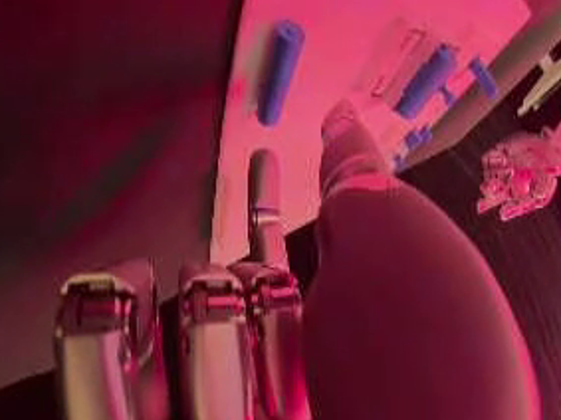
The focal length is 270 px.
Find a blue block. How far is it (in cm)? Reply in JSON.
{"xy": [286, 40], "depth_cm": 11.1}
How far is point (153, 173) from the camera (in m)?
0.143
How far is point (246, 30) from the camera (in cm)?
11.0
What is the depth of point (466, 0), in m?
0.174
